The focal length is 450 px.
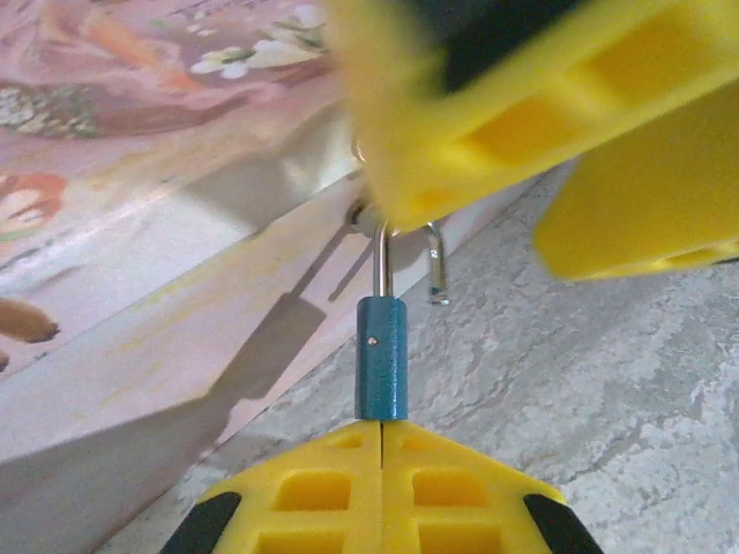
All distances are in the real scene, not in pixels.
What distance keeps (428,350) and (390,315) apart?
50mm

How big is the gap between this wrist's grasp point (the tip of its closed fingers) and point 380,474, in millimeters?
25

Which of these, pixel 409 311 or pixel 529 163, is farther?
pixel 409 311

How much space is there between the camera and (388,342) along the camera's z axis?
0.316 feet

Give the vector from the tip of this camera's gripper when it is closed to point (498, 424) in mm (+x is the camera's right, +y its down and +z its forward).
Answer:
(34, 7, 37)

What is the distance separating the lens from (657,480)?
0.119 meters

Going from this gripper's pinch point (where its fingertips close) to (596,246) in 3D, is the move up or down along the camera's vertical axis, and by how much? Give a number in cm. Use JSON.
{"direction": "up", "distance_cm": 4.2}

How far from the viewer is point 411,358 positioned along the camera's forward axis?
14.3 cm

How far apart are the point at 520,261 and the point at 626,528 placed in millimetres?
87

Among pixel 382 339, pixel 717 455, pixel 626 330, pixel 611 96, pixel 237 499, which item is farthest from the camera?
pixel 626 330

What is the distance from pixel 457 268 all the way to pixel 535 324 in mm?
33

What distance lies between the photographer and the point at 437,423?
0.130 meters

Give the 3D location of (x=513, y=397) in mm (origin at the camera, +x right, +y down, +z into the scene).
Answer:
(41, 36, 134)

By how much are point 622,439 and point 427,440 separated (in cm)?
7.7

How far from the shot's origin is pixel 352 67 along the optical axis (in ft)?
0.142

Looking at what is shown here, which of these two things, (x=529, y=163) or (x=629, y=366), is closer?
(x=529, y=163)

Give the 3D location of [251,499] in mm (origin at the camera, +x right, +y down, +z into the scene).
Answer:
(-17, 31, 63)

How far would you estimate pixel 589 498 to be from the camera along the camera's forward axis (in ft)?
0.385

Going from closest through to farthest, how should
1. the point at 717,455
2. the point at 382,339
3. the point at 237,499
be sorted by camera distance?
the point at 237,499 < the point at 382,339 < the point at 717,455

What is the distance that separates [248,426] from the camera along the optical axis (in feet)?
0.429

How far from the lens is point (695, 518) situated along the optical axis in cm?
11.4

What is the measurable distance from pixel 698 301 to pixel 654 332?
0.074ft

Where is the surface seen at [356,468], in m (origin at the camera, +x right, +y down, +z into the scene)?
(-0.003, 0.030, 0.071)

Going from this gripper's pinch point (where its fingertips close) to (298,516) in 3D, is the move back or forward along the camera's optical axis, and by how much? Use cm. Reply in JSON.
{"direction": "back", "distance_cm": 3.4}

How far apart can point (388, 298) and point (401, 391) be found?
0.79 inches

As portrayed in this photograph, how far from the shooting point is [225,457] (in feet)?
0.413

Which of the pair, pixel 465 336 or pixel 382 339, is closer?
pixel 382 339
